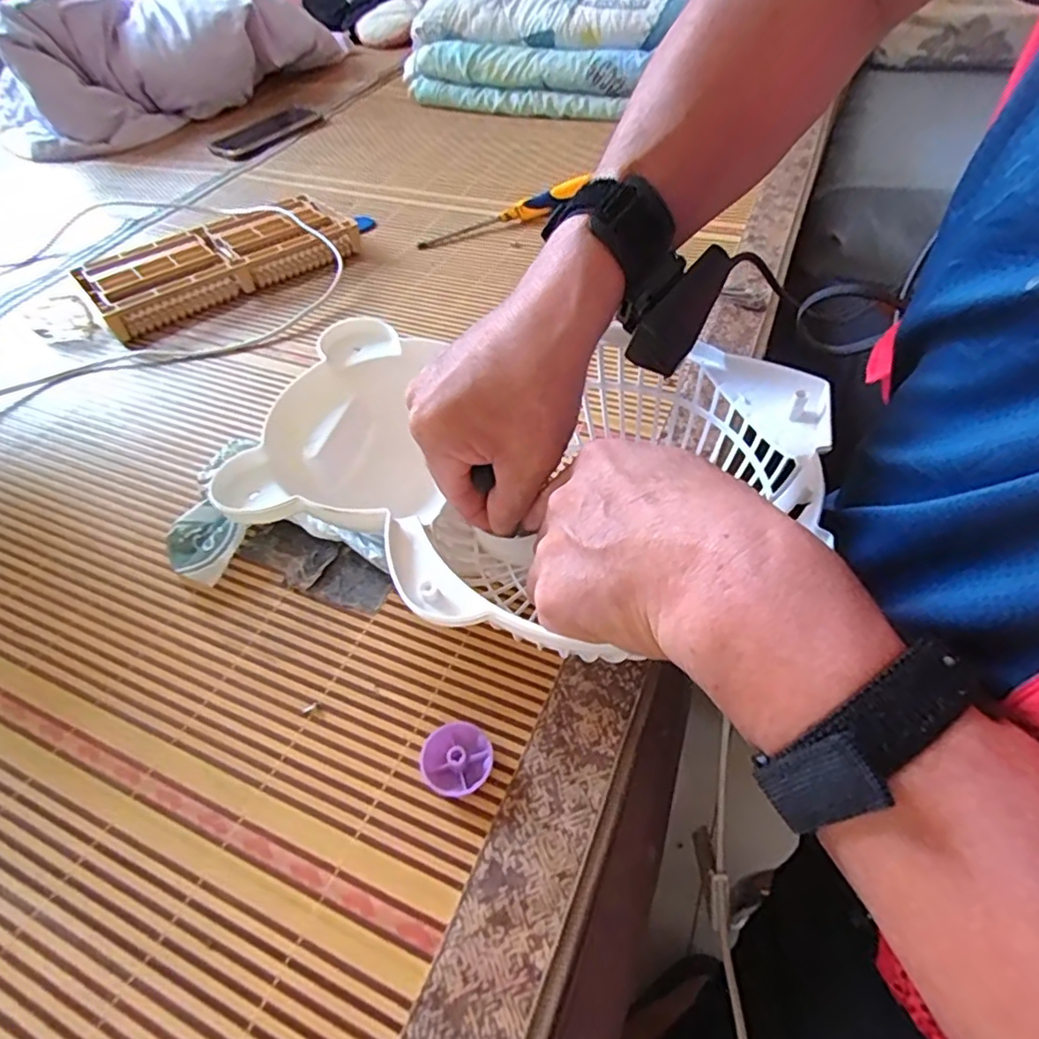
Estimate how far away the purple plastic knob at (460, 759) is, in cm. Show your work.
Opposite edges: (456, 721), (456, 798)
True size ≈ 3.9 cm
Size in pixels = 798 - 721 = 77 px
Focal length ≈ 610 px
Depth = focal length · true size / size in pixels = 610 · 3.9 / 77 = 30.9 cm
